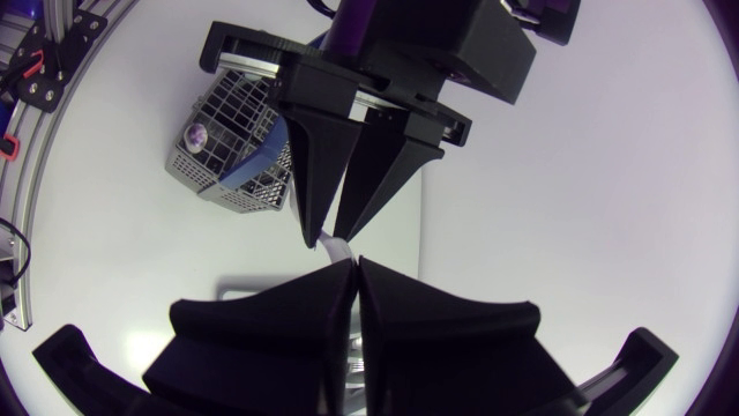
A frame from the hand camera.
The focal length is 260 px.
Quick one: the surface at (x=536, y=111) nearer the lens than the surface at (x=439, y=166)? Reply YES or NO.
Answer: YES
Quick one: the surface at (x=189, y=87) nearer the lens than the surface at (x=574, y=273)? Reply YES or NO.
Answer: YES
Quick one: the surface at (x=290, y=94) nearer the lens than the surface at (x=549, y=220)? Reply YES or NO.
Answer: YES
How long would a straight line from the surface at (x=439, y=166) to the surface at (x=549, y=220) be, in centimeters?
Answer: 38.1
